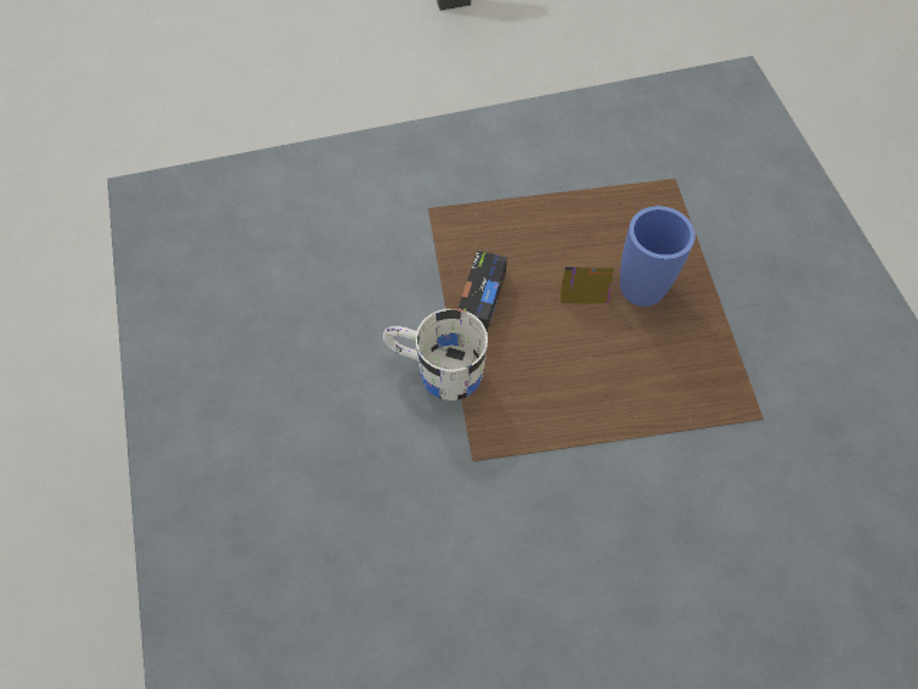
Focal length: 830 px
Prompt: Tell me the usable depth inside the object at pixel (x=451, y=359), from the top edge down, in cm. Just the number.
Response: 7

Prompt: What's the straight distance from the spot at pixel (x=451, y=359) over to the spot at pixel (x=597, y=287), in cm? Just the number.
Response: 19

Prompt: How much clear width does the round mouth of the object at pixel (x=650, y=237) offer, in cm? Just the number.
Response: 6

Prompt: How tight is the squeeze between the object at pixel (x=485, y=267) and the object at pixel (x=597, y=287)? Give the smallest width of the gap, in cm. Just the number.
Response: 7

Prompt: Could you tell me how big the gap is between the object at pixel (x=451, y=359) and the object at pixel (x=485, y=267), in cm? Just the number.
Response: 2

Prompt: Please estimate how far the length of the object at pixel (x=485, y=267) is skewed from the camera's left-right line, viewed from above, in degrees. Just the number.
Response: 74

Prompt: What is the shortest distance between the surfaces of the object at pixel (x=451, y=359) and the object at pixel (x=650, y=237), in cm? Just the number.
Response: 18

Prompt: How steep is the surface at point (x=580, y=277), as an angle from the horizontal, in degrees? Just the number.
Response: 72

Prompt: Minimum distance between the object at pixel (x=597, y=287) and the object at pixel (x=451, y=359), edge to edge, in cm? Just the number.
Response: 12

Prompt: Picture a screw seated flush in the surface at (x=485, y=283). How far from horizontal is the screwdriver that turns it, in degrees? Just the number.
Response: 90

